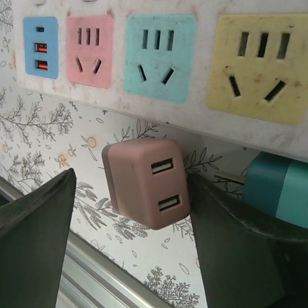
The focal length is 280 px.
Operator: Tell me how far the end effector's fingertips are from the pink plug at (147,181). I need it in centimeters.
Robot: 2.0 cm
